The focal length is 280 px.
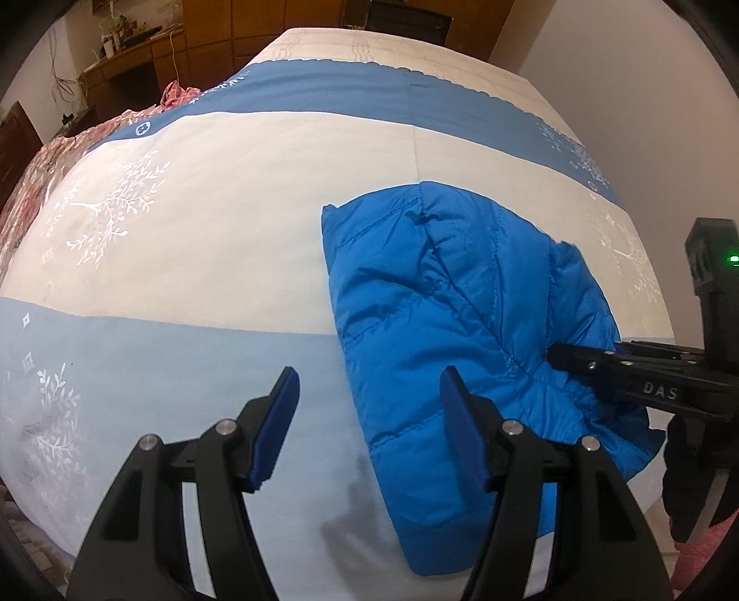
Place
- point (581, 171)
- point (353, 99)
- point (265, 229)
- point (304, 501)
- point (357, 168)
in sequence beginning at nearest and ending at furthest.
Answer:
point (304, 501)
point (265, 229)
point (357, 168)
point (353, 99)
point (581, 171)

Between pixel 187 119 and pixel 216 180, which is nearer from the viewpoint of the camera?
pixel 216 180

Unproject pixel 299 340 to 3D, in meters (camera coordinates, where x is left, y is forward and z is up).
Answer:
(0.058, 0.225, -0.030)

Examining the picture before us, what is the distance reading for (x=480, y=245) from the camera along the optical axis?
0.621ft

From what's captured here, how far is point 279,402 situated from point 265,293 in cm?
16.1

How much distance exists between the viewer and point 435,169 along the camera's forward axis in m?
0.340

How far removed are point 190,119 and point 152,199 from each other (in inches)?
7.05

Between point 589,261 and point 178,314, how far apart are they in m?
0.529

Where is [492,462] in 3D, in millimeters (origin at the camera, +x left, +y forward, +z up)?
(-34, 65, -45)

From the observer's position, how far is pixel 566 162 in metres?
0.464

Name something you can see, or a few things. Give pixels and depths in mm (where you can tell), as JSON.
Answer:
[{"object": "plain wall", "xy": [624, 70]}, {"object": "bedspread", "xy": [185, 208], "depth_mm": 256}, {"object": "blue puffer jacket", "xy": [439, 301]}, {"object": "pink floral cover", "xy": [28, 185]}]

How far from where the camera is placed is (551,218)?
35.4 cm

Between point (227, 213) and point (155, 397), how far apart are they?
0.197 metres

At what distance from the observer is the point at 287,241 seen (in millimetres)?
260

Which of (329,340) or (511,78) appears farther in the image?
(511,78)

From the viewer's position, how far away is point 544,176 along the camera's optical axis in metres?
0.403

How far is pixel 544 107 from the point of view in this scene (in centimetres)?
63.9

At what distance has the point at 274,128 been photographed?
12.85 inches
